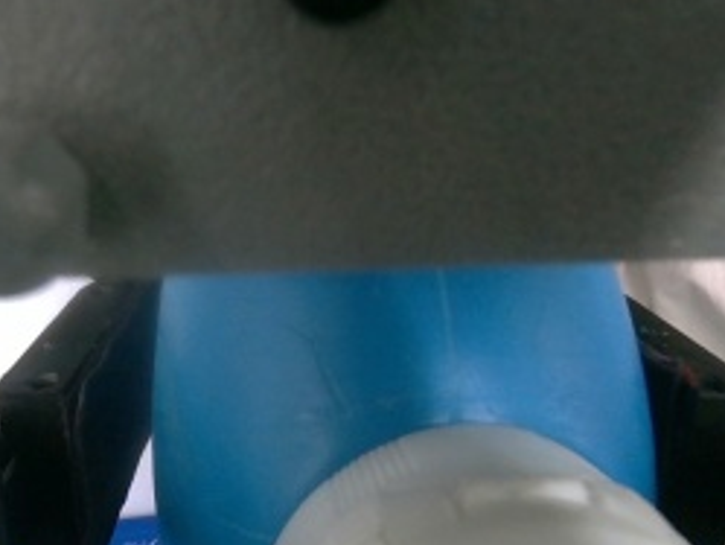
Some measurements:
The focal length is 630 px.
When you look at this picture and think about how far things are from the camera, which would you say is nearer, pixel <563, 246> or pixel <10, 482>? Pixel <563, 246>
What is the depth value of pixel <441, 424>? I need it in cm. 6.8 cm
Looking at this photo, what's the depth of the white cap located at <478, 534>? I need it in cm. 5.5 cm
